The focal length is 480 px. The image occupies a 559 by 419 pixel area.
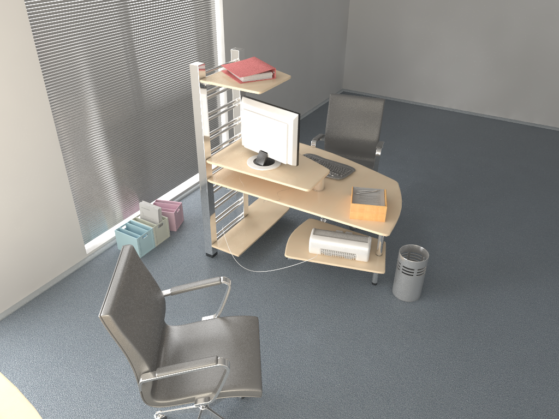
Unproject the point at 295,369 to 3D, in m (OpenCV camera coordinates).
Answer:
(0.10, 0.99, 3.01)

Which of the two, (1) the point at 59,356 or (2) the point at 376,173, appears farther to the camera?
(2) the point at 376,173

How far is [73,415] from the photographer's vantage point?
2717 mm

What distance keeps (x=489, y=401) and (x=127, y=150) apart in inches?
127

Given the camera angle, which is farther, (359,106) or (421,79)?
(421,79)

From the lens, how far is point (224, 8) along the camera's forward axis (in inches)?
180

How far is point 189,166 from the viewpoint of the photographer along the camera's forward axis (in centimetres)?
487

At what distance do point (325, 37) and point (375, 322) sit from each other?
453 centimetres

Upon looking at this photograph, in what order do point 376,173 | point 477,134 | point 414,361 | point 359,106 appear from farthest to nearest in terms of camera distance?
point 477,134 > point 359,106 > point 376,173 > point 414,361

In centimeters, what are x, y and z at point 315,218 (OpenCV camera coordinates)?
(33, 8, 448)

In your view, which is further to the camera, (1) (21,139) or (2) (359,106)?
(2) (359,106)

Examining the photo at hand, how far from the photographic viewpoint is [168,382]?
2321mm

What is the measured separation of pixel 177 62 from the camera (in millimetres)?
4309

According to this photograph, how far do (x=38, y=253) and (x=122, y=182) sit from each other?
92 centimetres

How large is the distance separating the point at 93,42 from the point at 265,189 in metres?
1.63

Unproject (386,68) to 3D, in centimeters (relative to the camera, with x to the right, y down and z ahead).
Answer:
(159, -209, 718)

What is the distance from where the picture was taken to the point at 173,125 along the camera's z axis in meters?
4.50

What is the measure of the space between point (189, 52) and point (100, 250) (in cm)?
192

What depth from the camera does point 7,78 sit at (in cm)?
294

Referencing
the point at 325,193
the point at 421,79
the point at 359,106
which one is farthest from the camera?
the point at 421,79

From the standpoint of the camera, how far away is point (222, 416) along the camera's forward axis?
272 centimetres

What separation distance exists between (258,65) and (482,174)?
3.16m

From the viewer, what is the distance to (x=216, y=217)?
3893mm
